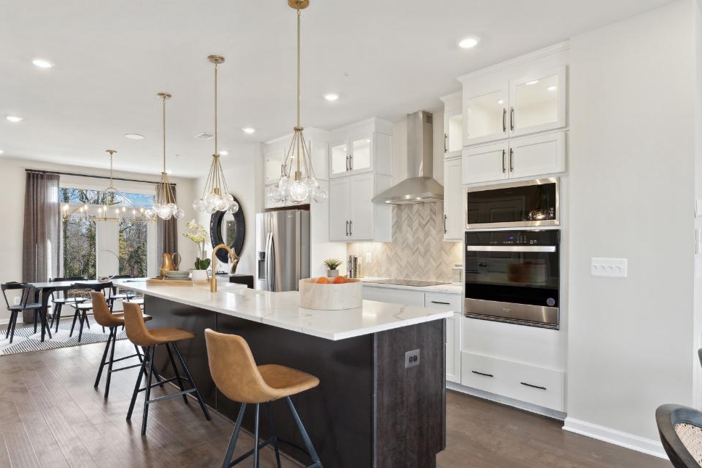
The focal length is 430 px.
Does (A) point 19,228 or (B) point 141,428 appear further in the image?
(A) point 19,228

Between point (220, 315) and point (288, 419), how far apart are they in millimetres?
944

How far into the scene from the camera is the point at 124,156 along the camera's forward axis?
22.0 feet

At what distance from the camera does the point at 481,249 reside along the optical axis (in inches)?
143

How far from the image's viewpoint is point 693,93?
8.83ft

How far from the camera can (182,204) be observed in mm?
8846

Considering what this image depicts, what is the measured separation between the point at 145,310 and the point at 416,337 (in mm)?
3226

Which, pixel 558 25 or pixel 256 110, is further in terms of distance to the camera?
pixel 256 110

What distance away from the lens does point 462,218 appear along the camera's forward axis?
396 cm

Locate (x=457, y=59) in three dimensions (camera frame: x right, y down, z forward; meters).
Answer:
(0.81, -1.33, 3.44)

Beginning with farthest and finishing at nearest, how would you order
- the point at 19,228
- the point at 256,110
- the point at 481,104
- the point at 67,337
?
the point at 19,228 → the point at 67,337 → the point at 256,110 → the point at 481,104

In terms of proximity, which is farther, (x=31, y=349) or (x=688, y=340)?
(x=31, y=349)

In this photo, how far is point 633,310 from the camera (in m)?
2.83

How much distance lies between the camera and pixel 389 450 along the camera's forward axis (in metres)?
2.14

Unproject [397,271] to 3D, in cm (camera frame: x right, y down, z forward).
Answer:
(54, 44, 509)

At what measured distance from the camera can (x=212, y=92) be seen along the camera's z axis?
13.4ft

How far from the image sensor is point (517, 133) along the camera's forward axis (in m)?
3.42

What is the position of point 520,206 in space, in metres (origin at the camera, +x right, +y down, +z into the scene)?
(1.28, -0.21, 3.40)

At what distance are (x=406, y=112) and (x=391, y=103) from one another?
0.37 m

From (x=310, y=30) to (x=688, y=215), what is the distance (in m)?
2.58

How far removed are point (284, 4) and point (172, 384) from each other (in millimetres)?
3203

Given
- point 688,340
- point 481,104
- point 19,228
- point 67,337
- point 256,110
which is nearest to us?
point 688,340

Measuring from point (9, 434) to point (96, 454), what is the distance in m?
0.79
